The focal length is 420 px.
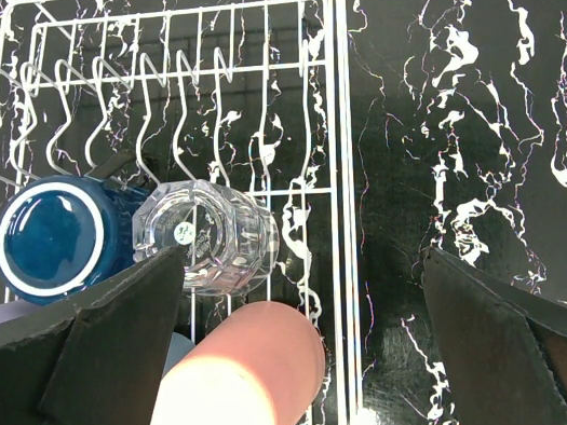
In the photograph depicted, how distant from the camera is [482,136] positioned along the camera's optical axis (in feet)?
1.100

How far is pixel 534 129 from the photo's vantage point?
0.329 meters

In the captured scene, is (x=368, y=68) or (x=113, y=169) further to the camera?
(x=368, y=68)

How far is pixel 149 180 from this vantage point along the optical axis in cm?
38.0

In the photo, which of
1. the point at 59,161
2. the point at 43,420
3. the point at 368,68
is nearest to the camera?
the point at 43,420

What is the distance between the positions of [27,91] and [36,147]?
5.8cm

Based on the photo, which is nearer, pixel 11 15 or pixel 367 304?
pixel 367 304

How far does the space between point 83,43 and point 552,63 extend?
0.428 metres

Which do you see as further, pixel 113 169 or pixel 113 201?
pixel 113 169

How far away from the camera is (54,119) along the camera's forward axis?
1.339 feet

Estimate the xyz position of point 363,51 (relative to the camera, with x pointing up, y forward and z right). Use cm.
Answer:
(14.2, 36.5, 7.0)

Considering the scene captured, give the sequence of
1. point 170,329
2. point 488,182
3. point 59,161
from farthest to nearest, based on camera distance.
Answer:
point 59,161 > point 488,182 > point 170,329

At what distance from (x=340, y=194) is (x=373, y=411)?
17.0 cm

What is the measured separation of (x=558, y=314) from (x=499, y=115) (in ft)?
0.975

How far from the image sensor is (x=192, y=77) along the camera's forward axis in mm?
385

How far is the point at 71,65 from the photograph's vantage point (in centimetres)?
41.5

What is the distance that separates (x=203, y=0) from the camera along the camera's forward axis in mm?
400

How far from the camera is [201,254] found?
0.249 meters

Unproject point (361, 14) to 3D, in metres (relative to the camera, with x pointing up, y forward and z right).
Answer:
(0.177, 0.370, 0.070)

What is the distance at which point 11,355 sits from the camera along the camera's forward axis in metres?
0.067

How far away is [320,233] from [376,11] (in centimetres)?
20.5

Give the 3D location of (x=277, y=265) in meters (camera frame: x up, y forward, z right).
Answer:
(-0.044, 0.349, -0.005)

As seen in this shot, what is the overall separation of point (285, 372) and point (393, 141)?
0.693 feet
